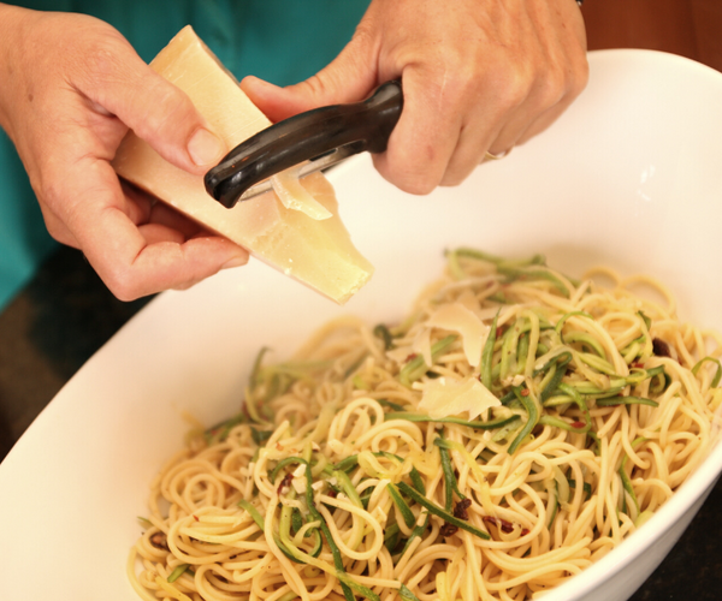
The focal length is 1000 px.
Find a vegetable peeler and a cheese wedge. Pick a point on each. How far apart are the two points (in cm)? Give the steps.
Vegetable peeler: at (306, 143), depth ≈ 41.6 cm
Cheese wedge: at (258, 214), depth ≈ 45.4 cm
Difference in the image plane ≈ 3.6 cm
Depth difference = 45.4 - 41.6 = 3.8 cm
Straight-line distance = sqrt(difference in the image plane^2 + depth difference^2) = sqrt(3.6^2 + 3.8^2) = 5.2 cm
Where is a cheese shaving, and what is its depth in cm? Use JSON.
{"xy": [456, 398], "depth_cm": 48.1}
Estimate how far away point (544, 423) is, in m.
0.48
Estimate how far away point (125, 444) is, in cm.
50.6
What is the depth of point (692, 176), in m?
0.53
